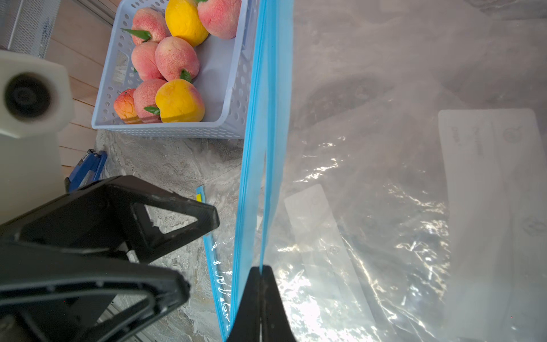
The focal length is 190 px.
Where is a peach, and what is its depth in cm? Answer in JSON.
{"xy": [175, 52], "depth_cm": 31.3}
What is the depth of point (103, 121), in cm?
39.2
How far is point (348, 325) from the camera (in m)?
0.198
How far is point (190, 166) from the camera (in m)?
0.349
